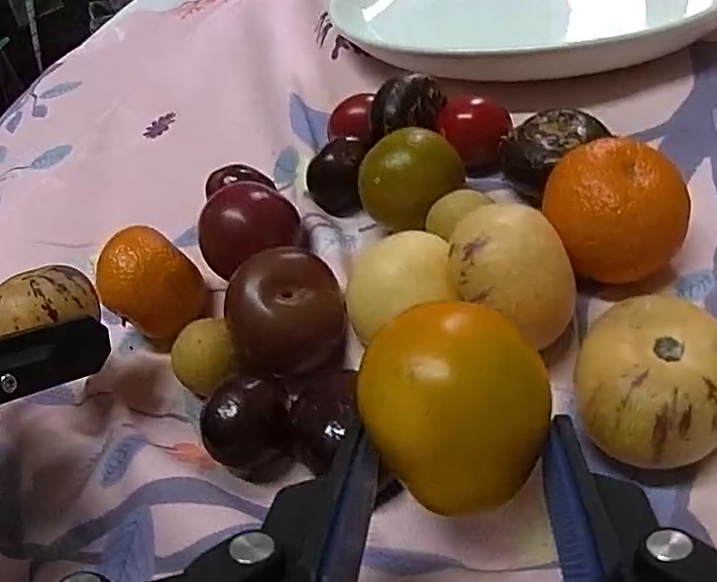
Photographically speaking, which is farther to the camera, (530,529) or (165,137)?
(165,137)

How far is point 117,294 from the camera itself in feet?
0.690

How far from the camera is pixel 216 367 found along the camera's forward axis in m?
0.192

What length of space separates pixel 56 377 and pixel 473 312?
12.3 cm

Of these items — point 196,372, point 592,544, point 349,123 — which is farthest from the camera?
point 349,123

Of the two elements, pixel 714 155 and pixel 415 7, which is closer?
pixel 714 155

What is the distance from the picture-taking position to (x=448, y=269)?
16.3cm

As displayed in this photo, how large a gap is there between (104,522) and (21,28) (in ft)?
6.489

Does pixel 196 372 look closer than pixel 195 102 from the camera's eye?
Yes

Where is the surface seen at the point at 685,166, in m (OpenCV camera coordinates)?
(0.126, -0.049, 0.205)

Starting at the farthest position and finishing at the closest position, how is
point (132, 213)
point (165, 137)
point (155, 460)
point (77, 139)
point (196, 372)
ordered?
point (77, 139) > point (165, 137) > point (132, 213) > point (196, 372) > point (155, 460)

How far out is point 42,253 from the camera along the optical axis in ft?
1.033

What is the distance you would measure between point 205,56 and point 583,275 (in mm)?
366

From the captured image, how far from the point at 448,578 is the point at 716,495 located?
7.1 cm

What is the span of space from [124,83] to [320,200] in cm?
31.3

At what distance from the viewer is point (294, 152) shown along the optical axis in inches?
11.01

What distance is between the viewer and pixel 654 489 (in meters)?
0.132

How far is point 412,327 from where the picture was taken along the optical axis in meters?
0.109

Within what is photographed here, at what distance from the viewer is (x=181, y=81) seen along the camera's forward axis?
1.353 feet

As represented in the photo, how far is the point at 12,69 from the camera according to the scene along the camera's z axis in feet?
5.481

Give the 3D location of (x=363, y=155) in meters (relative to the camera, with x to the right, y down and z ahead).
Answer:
(0.001, -0.054, 0.235)

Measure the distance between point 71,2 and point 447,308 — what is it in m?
1.866

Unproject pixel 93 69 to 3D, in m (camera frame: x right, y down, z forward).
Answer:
(-0.261, -0.206, 0.507)
